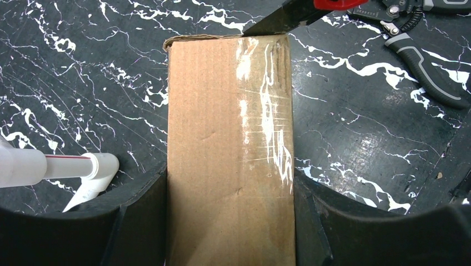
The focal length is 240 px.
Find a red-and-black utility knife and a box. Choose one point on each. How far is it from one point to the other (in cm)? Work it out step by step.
Red-and-black utility knife: at (300, 12), depth ≈ 10.1 cm
Box: at (231, 208), depth ≈ 11.0 cm
Difference across the image ≈ 9.0 cm
Depth difference = 11.0 - 10.1 = 0.9 cm
Straight-line distance = √(difference across the image² + depth difference²) = √(9.0² + 0.9²) = 9.0 cm
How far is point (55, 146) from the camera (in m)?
0.37
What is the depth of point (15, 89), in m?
0.40
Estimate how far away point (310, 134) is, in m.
0.28
